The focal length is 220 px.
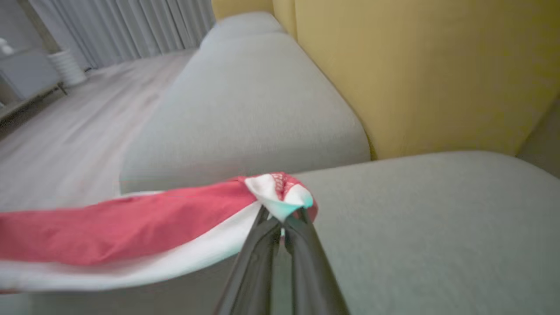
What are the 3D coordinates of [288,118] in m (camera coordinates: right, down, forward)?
(0.017, -0.123, 0.464)

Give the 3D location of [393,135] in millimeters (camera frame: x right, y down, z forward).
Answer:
(221, -79, 419)

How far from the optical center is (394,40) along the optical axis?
351 mm

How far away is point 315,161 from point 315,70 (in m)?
0.396

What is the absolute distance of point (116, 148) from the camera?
119.8 centimetres

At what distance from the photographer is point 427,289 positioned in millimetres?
176

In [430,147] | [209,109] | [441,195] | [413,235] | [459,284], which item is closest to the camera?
[459,284]

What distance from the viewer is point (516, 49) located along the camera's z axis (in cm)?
28.2

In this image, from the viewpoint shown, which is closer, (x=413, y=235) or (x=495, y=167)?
(x=413, y=235)

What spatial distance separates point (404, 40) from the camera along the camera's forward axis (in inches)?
13.03

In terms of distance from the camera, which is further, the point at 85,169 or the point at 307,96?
the point at 85,169

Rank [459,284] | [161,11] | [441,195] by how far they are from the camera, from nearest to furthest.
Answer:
1. [459,284]
2. [441,195]
3. [161,11]

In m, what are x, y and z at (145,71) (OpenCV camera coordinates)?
(-1.523, -1.178, 2.386)

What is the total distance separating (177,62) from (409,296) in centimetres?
297.3

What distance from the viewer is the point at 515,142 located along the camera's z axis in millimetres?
408

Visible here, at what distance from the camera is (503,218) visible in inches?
8.63

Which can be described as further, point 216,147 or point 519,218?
point 216,147

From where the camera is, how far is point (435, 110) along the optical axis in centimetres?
35.0

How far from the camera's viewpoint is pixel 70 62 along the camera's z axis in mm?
2311

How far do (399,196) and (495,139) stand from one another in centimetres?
30.9

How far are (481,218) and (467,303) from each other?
10.2 cm

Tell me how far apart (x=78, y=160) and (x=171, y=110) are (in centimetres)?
103.6

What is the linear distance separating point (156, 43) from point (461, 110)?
144.25 inches
